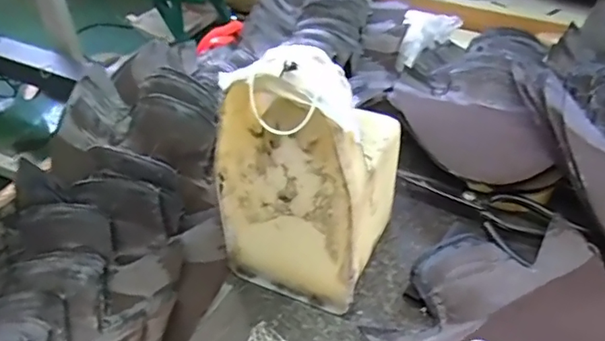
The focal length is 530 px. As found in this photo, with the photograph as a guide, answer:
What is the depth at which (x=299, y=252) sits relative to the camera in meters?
0.425

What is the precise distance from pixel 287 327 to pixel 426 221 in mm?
174

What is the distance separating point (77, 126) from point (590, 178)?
0.464 m

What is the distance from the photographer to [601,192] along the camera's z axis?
1.498ft

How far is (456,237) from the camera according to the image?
46.2cm

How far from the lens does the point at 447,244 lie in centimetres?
45.5

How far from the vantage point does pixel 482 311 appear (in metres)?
0.422

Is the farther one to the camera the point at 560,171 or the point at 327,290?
the point at 560,171

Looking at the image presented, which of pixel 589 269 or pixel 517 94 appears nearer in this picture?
pixel 589 269

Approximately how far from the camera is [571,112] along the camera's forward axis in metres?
0.499

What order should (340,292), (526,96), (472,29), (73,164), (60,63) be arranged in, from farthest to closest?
(60,63) → (472,29) → (526,96) → (73,164) → (340,292)

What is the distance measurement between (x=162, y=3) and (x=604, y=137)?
1.519 metres

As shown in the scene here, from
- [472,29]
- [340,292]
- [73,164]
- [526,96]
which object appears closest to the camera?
[340,292]

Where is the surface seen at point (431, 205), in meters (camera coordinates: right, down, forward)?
(0.126, 0.035, 0.522)

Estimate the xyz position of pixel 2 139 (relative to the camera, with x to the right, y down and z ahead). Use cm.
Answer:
(-111.9, -11.7, 198.6)

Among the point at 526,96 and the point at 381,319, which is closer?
the point at 381,319

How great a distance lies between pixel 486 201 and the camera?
1.616 ft

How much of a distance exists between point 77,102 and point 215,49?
0.190m

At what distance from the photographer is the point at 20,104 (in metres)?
2.055

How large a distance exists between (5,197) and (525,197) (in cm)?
46.9

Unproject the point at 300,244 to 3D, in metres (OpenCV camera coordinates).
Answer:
(-0.001, 0.059, 0.420)

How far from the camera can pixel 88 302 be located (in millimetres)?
439

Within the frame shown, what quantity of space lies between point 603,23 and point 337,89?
1.489ft
